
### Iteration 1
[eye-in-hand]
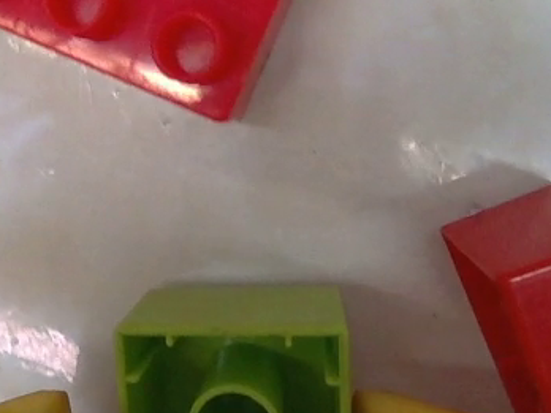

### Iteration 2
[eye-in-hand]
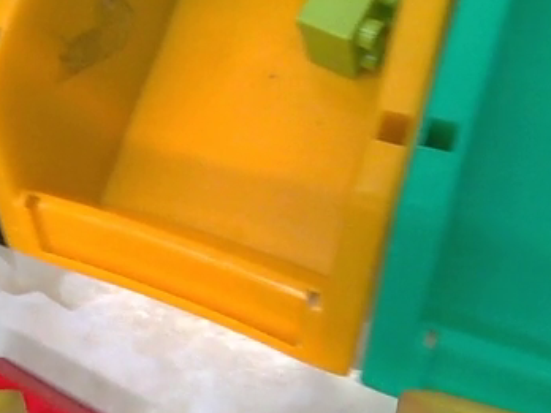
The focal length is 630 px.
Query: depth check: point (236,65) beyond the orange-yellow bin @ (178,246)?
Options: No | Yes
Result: Yes
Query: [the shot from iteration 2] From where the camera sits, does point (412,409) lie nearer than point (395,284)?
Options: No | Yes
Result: Yes
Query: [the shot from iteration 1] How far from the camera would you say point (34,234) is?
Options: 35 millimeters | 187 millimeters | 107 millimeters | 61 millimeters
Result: 107 millimeters
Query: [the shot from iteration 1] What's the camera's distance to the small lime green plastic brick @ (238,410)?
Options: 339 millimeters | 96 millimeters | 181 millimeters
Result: 96 millimeters
